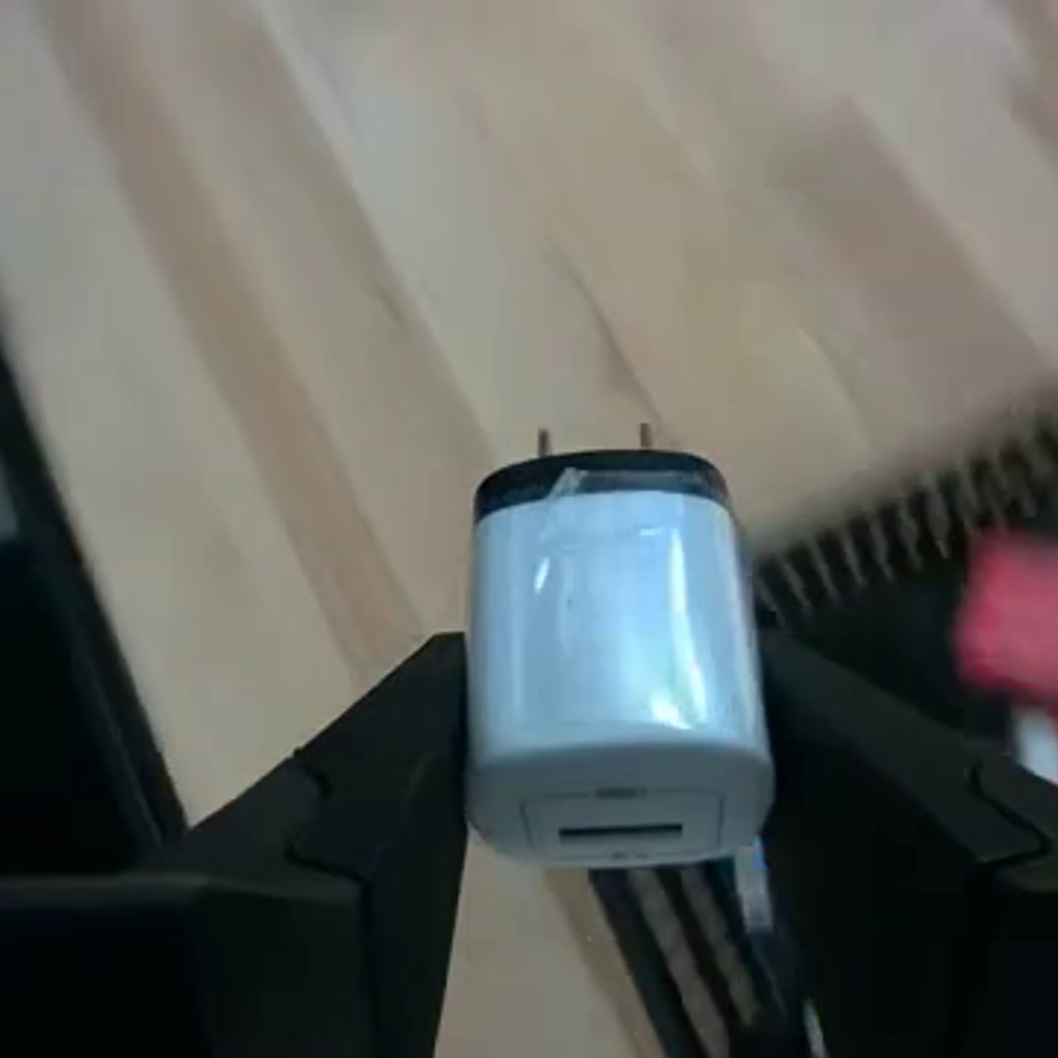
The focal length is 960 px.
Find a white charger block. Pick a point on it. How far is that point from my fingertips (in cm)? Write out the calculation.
Where the fingertips would meet: at (628, 688), depth ~ 10.9 cm
White charger block: at (621, 777), depth ~ 8.7 cm
Forward = object depth - fingertip depth = 8.7 - 10.9 = -2.2 cm
Right of the fingertips ~ -0.3 cm
Down from the fingertips ~ 0.4 cm
Straight-line distance = sqrt(forward**2 + right**2 + down**2) = sqrt((-2.2)**2 + (-0.3)**2 + 0.4**2) = 2.3 cm
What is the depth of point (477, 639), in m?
0.095
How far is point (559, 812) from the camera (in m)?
0.092
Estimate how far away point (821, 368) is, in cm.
25.5
